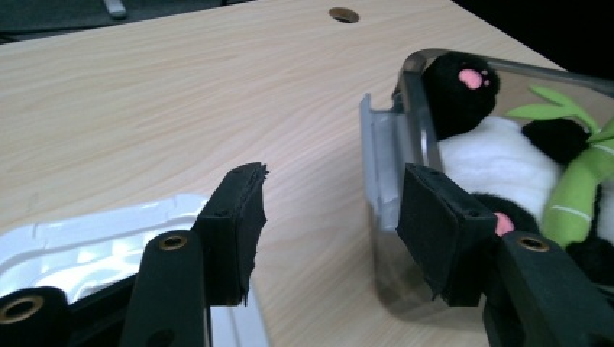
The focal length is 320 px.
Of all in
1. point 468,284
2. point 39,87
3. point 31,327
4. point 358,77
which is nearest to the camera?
point 31,327

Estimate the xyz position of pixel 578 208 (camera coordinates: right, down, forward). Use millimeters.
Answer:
(140, 18, 161)

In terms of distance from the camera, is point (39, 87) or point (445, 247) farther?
point (39, 87)

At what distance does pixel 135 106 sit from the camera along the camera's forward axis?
0.311m

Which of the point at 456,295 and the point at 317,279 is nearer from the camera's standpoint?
the point at 456,295

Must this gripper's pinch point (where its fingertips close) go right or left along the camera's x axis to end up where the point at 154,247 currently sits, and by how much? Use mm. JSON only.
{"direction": "left", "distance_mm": 43}

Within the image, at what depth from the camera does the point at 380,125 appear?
195 mm

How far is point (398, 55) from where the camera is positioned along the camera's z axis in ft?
1.461

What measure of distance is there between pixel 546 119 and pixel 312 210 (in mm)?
179

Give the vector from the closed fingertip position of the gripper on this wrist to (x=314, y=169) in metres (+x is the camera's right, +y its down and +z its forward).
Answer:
(-0.002, -0.011, 0.185)

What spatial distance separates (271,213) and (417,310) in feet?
0.444

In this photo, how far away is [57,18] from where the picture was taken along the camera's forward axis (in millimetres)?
1393

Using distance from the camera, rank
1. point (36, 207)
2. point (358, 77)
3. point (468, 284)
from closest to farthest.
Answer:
point (468, 284) → point (36, 207) → point (358, 77)

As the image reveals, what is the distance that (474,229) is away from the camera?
0.237ft

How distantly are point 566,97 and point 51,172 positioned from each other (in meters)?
0.396

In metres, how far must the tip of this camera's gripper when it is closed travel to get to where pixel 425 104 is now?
0.094

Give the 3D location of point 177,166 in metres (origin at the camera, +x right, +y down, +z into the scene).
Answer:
(-0.114, -0.006, 0.276)

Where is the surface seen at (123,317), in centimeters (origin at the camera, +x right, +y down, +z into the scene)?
(-3.8, 3.0, 6.5)

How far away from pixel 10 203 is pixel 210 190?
0.145 meters

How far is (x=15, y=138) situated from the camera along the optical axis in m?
0.268

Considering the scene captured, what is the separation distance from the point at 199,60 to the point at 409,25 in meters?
0.341

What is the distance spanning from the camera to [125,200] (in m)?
0.250

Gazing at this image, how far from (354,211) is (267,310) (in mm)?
110

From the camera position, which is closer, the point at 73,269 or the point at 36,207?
the point at 73,269

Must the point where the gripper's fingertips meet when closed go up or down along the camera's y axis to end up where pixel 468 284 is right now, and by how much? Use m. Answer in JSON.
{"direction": "down", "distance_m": 0.020}

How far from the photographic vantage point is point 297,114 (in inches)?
13.37

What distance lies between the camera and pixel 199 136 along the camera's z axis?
30.0 centimetres
